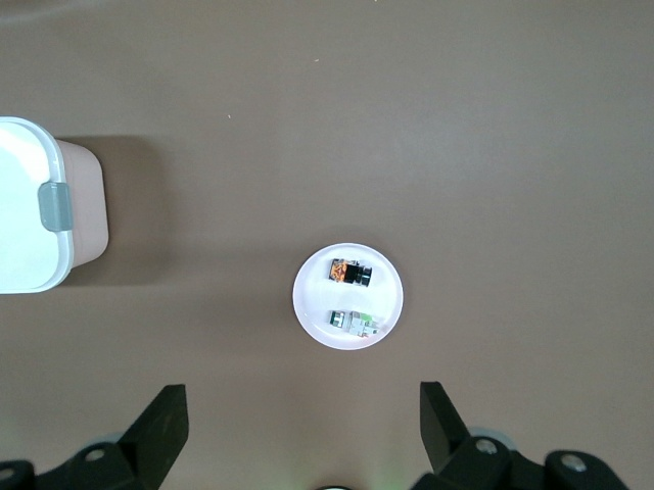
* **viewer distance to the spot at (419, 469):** 72.3 centimetres
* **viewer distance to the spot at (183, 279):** 69.5 centimetres
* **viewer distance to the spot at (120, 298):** 70.7 centimetres
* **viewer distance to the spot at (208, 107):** 65.1 centimetres
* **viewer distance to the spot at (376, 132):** 64.2 centimetres
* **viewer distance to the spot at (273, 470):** 73.8 centimetres
